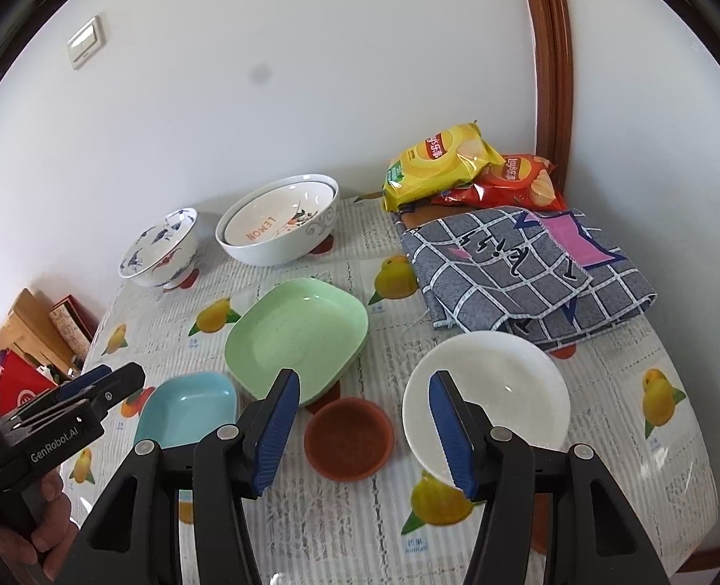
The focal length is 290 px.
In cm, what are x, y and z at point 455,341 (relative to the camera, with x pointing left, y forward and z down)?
(-7.3, 21.5, 3.7)

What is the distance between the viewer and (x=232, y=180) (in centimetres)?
48.0

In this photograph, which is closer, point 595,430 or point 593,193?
point 595,430

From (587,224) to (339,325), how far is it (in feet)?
1.138

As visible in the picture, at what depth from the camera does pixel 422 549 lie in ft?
0.510

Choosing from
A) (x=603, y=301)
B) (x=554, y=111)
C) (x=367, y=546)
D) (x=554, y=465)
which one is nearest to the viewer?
(x=554, y=465)

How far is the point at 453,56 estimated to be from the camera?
36.4cm

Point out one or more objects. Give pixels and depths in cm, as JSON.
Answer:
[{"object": "white bowl", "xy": [497, 391], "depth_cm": 21.2}, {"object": "small brown dish", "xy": [349, 440], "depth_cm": 22.2}]

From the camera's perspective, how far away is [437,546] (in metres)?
0.155

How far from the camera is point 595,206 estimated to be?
40.7cm

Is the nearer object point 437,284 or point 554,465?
point 554,465

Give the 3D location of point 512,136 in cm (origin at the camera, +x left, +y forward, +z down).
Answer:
(-30.5, 47.4, -31.7)

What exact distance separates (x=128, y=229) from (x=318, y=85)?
19.49 inches

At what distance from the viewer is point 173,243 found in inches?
19.50

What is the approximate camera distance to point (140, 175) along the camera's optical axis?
16.70 inches

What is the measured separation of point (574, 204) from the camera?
469 mm

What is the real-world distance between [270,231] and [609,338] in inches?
19.86

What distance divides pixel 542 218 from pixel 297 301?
0.330 metres
